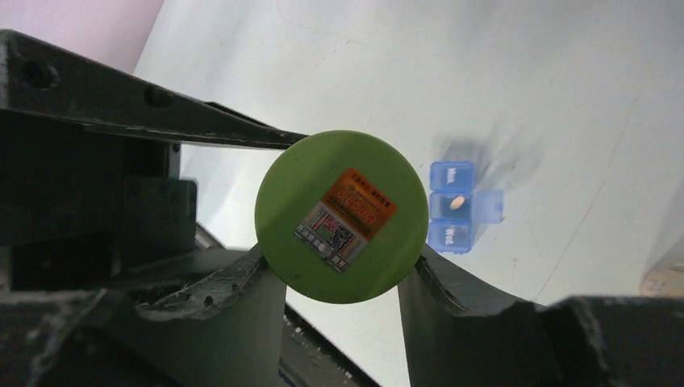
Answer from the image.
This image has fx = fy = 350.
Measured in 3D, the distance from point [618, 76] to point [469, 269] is 210 mm.
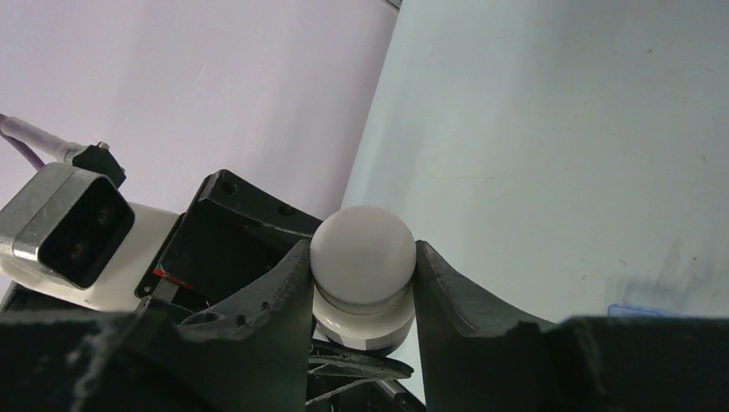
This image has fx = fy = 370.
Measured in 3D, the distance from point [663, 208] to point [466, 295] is 329 mm.
